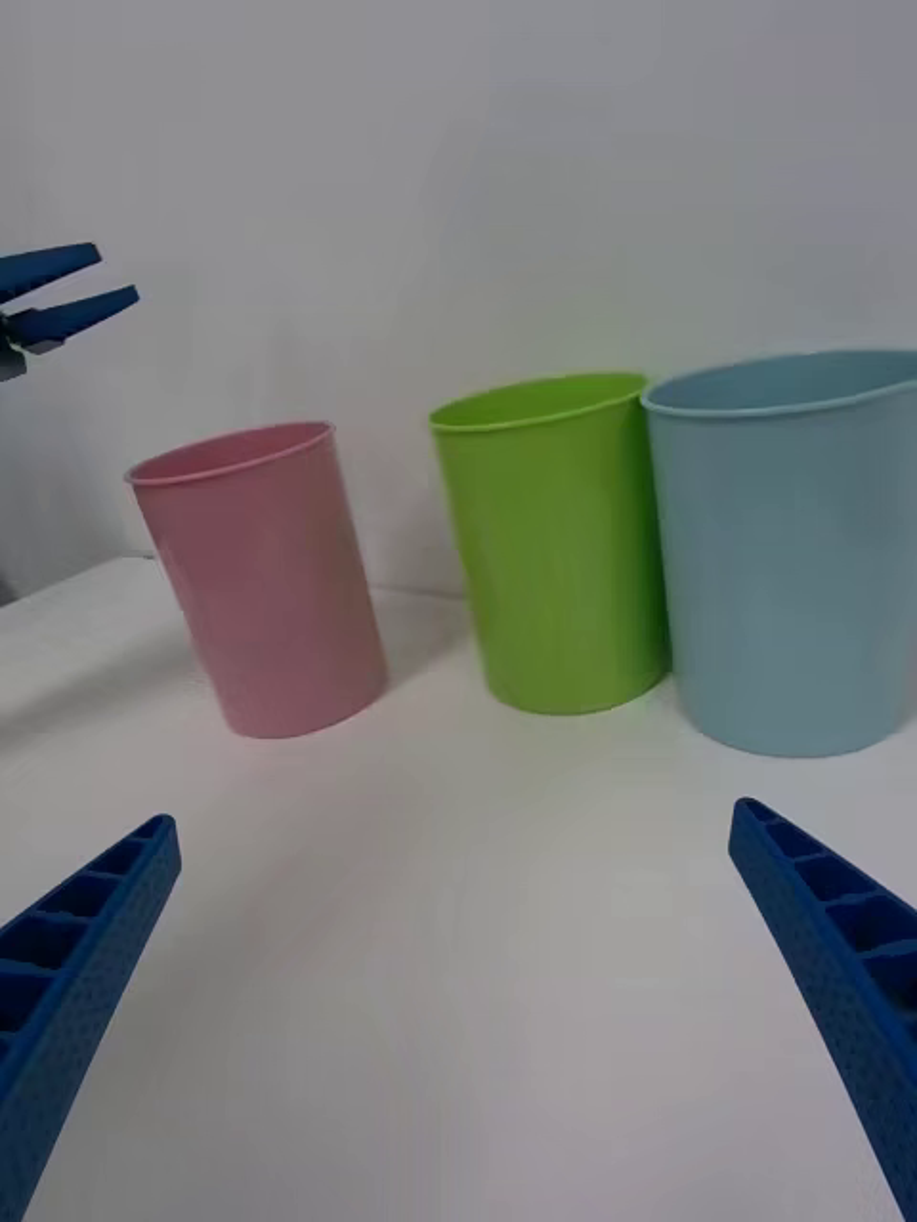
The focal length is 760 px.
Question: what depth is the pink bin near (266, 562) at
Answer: 52.8 centimetres

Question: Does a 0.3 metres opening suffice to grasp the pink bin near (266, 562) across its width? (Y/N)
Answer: Y

